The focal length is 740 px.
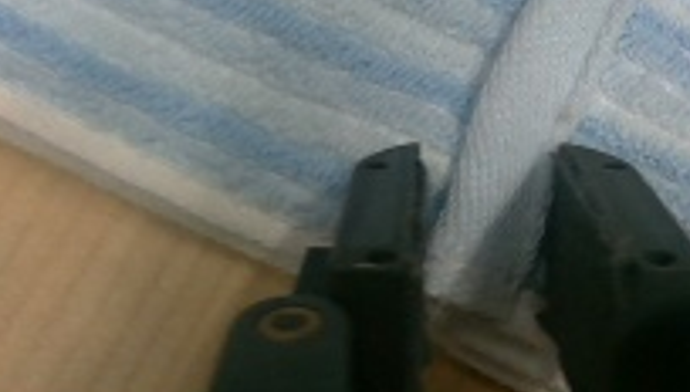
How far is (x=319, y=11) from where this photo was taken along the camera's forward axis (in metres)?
0.122

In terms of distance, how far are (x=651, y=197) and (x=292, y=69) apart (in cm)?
6.2

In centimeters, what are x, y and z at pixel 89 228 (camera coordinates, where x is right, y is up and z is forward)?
(-4.0, -0.5, 12.0)

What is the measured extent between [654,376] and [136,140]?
8.5 centimetres

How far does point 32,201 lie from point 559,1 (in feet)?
0.297

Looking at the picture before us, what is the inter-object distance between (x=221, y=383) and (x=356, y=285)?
0.056 feet

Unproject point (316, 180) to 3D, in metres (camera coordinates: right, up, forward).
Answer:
(-0.004, 0.002, 0.117)

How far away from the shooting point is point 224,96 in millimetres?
121

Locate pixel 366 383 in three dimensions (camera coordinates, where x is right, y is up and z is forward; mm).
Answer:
(2, -19, 76)

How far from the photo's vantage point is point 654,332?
0.071m

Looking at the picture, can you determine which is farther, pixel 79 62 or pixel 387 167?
pixel 79 62

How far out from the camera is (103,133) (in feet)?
0.396

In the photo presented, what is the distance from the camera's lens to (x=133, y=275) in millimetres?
118

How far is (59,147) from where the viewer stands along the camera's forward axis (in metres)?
0.121

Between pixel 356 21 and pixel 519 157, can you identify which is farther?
pixel 356 21

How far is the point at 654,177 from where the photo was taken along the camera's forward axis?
0.326ft

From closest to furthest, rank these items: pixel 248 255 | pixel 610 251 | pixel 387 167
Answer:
pixel 610 251 → pixel 387 167 → pixel 248 255

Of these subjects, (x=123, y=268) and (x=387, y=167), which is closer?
(x=387, y=167)

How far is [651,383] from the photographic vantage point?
73 mm

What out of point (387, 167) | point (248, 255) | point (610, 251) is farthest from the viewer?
point (248, 255)

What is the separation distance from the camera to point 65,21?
0.410 ft

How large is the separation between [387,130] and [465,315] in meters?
0.036
